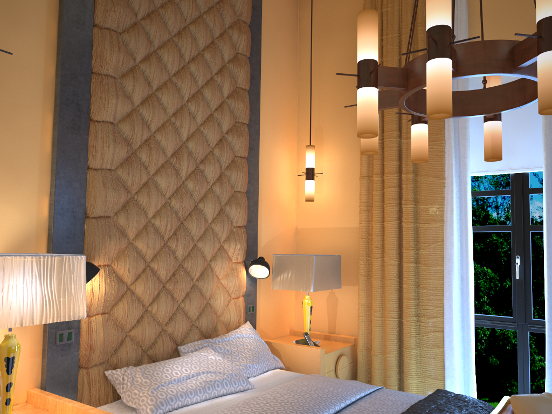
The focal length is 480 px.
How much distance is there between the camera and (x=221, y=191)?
12.4ft

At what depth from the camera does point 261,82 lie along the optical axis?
440 cm

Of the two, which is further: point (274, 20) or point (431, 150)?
point (274, 20)

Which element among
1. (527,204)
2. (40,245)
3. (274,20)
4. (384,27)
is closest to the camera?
(40,245)

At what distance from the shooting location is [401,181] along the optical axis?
408 centimetres

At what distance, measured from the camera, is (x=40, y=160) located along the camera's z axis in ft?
8.76

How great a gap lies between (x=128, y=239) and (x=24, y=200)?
66 cm

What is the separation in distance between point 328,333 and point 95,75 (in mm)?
3016

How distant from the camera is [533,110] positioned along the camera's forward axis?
12.7 feet

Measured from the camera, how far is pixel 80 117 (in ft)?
9.24

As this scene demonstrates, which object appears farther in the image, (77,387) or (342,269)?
(342,269)

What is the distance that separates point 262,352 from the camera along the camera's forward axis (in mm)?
3633

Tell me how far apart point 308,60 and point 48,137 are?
2937 mm

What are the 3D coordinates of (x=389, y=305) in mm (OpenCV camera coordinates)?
(945, 740, 3979)

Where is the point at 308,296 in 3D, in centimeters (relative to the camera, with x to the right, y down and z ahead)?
(28, 69, 415)

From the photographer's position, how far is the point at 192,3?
3.55 metres

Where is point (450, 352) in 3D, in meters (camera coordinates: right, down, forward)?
(1.36, 1.06, 3.73)

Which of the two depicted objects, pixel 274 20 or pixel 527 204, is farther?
pixel 274 20

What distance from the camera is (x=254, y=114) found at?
4.21 metres

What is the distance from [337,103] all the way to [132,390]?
3.17 metres

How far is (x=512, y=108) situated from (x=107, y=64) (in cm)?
230

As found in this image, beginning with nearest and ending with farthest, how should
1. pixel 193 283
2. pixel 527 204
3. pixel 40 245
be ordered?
1. pixel 40 245
2. pixel 193 283
3. pixel 527 204

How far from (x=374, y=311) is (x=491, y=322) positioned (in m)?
0.96
